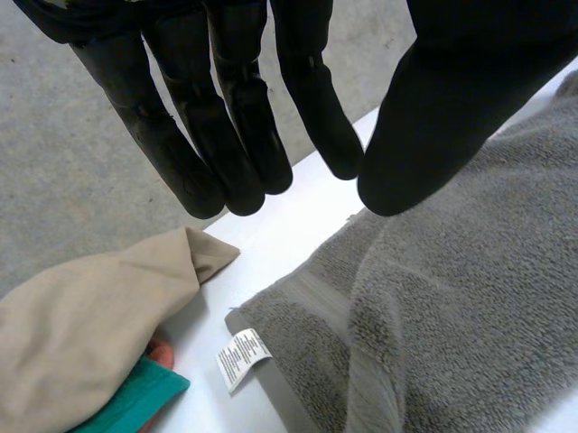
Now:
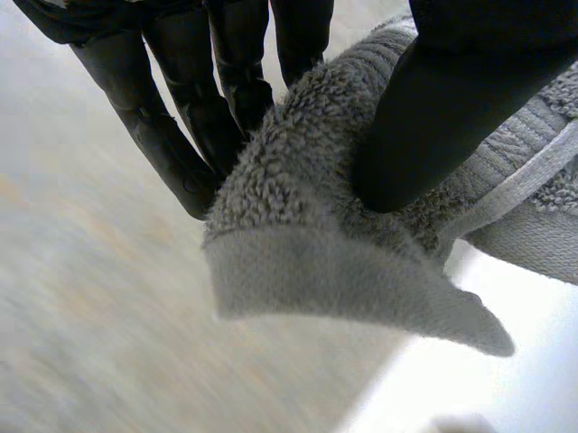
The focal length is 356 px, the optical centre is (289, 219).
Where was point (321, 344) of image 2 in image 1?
[147, 197]
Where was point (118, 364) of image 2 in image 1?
out of view
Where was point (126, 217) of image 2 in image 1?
out of view
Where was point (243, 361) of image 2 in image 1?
[68, 193]
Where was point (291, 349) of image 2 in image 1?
[117, 195]
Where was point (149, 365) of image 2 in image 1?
out of view
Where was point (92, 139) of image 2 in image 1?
out of view
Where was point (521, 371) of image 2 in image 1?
[275, 226]
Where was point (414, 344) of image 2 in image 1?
[226, 216]
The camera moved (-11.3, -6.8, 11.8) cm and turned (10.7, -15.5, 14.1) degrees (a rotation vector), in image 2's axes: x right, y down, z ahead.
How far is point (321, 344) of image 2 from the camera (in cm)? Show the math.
Same point in image 1: (147, 197)
Lens distortion: small
With the camera's turn undone = (147, 197) rotated by (-10.7, 15.5, -14.1) degrees = (255, 285)
Disparity in x = 255 - 321 = -66 px
Pixels from centre = 255 - 289 = -34 px
Depth = (focal length * move right - pixels from centre * move ahead) / disparity = (356 * (-11.3) - (-34) * 11.8) / (-66) = (-4022.8 - (-401.2)) / (-66) = -3621.6 / (-66) = 54.9 cm
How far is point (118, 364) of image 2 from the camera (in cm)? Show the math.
Same point in image 1: out of view, so can't triangulate
Depth by eye ~ 47.5 cm
